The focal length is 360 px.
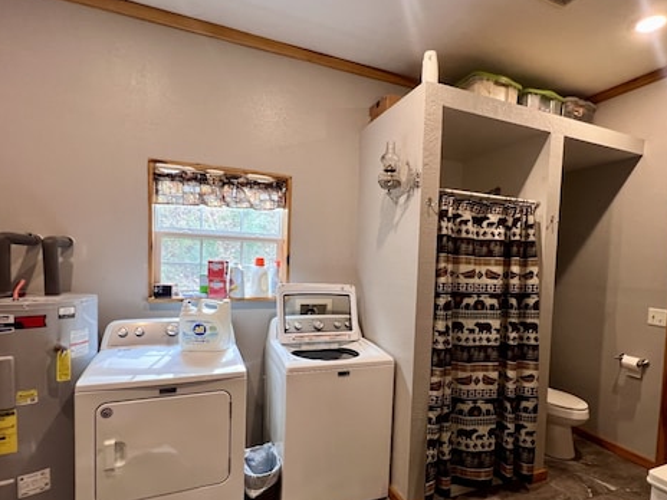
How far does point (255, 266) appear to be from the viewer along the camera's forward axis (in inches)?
99.6

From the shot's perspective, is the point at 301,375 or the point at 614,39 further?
the point at 614,39

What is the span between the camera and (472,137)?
241 centimetres

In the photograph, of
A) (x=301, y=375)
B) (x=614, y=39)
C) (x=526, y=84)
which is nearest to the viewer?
(x=301, y=375)

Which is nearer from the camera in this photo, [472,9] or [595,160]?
[472,9]

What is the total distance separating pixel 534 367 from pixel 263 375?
5.78ft

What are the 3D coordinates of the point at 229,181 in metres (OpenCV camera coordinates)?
(-0.67, -0.43, 2.46)

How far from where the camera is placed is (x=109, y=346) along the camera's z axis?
2.03 m

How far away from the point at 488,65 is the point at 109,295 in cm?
287

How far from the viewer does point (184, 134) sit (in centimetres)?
238

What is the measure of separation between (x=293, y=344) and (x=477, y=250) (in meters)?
1.25

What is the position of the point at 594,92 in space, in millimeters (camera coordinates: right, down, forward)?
(2061, -1220, 2801)

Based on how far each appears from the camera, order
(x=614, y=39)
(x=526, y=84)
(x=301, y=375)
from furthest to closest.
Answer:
(x=526, y=84)
(x=614, y=39)
(x=301, y=375)

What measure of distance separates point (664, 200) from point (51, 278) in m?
3.81

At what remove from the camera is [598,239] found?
2.75m

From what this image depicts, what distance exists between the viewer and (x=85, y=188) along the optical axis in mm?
2196

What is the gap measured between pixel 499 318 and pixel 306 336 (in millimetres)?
1187

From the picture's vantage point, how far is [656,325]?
234cm

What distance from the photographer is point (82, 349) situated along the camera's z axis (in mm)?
1824

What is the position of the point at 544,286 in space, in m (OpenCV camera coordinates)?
(1.33, 0.24, 2.16)

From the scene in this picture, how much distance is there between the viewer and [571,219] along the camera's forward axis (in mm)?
2995

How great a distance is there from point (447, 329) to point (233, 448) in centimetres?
127

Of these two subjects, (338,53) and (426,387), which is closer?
(426,387)
